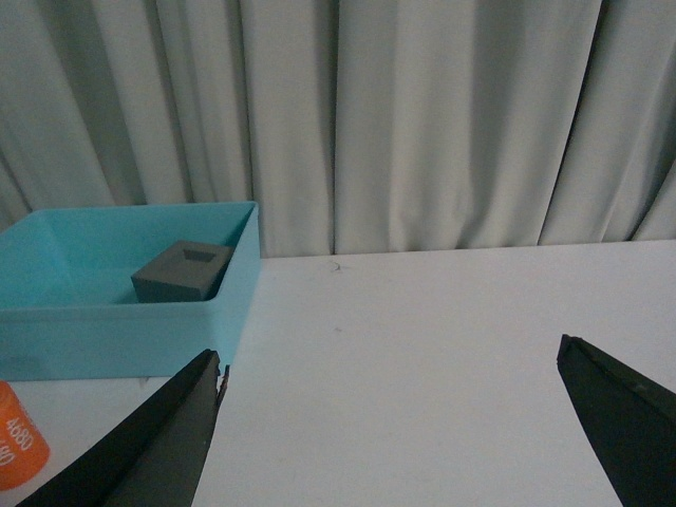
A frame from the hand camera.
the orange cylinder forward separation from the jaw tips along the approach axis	14 cm
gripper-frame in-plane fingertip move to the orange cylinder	27 cm to the left, 24 cm down
